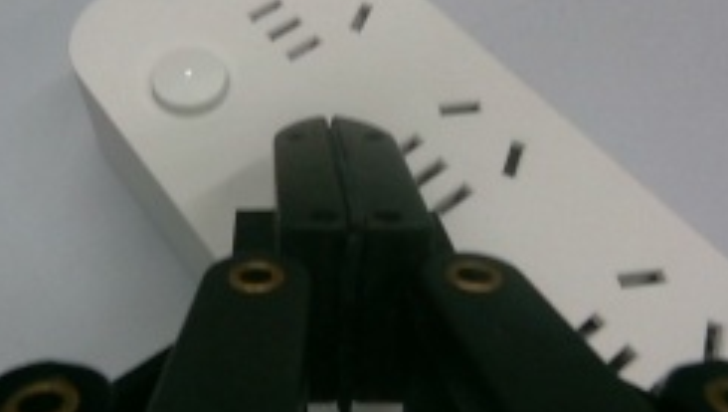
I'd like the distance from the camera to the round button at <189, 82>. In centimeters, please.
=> Depth: 12.0 centimeters.
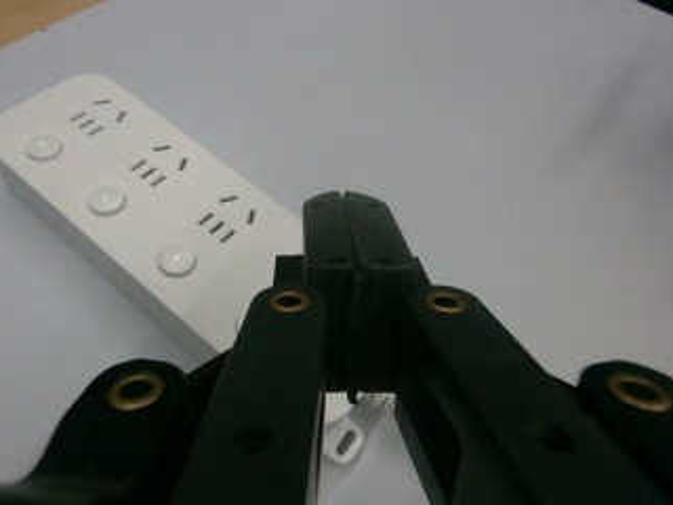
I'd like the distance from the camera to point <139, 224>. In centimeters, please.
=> Depth: 18.6 centimeters.
